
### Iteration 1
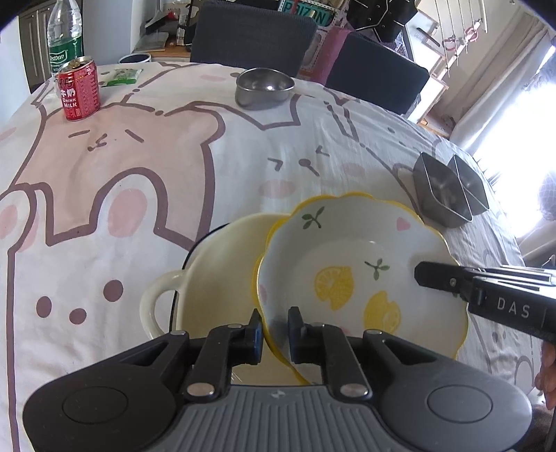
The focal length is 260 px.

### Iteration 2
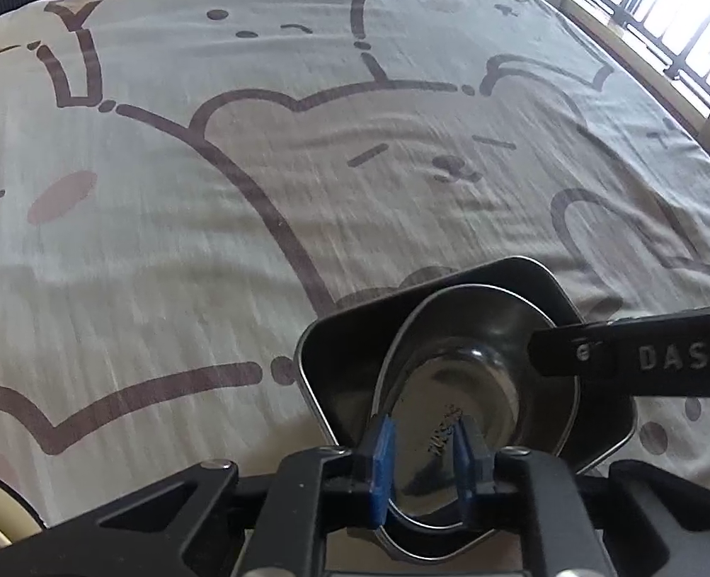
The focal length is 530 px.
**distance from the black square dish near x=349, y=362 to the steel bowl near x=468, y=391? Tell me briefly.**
Roughly 4.7 cm in a straight line.

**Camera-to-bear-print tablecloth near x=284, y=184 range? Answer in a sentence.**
That's 32.0 cm.

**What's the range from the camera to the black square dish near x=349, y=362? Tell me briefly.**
20.4 cm from the camera.

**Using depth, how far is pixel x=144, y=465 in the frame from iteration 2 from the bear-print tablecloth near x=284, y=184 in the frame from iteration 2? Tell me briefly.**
About 18.3 cm, straight-line.

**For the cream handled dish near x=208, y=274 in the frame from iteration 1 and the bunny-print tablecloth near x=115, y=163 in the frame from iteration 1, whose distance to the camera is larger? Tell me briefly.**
Looks like the bunny-print tablecloth.

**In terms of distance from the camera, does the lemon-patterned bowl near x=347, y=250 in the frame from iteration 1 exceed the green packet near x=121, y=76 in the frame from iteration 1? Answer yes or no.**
No.

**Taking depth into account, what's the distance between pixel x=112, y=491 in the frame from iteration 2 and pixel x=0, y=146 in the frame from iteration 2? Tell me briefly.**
About 24.9 cm.

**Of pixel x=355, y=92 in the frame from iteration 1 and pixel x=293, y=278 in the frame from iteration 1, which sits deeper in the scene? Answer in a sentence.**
My answer is pixel x=355, y=92 in the frame from iteration 1.

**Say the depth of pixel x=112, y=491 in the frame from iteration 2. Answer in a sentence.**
That's 20.5 cm.

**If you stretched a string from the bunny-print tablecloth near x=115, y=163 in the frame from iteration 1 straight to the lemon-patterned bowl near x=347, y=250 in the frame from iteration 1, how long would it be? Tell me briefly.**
Around 28.4 cm, point to point.

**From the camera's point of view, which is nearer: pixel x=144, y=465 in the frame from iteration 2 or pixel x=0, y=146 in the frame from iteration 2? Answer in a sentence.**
It looks like pixel x=144, y=465 in the frame from iteration 2 is nearer.

